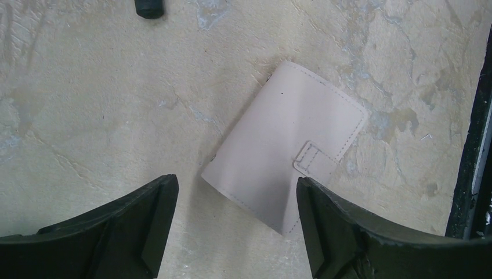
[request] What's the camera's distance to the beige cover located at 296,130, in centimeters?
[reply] Maybe 17.8 centimeters.
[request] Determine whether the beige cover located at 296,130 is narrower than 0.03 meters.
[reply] nope
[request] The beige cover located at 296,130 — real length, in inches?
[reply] close to 4.3 inches
